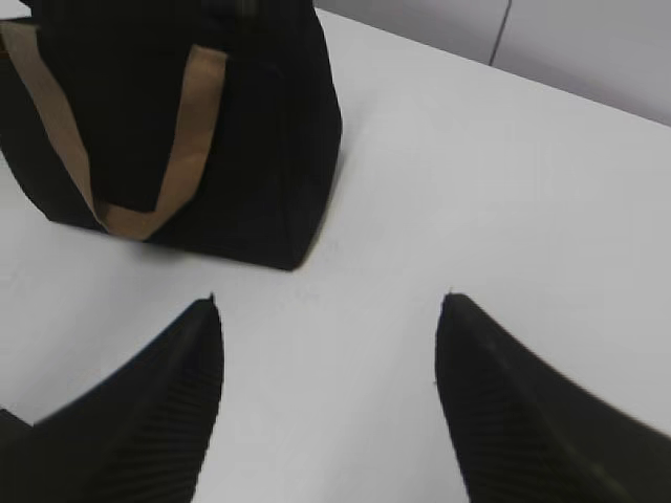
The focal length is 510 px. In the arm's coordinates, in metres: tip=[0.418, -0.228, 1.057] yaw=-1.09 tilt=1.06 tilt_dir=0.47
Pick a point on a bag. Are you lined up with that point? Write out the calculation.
Bag: pixel (175, 123)
Spot straight below the gripper: below the image
Gap right in the image ≈ -0.095 m
Gap up in the image ≈ 0.203 m
Image right, in the arm's axes = (cos(yaw), sin(yaw)) = (cos(-1.09), sin(-1.09)) = (0.462, -0.887)
Image up, in the arm's axes = (-sin(yaw), cos(yaw)) = (0.887, 0.462)
Move = gap right × image right + gap up × image up = -0.095 × (0.462, -0.887) + 0.203 × (0.887, 0.462) = (0.136, 0.178) m
New position = tip + move = (0.418, -0.228) + (0.136, 0.178) = (0.554, -0.050) m
Length of the move = √(0.136² + 0.178²) = 0.224 m
Lined up (within 0.02 m)? 0.224 ≥ 0.02, so no
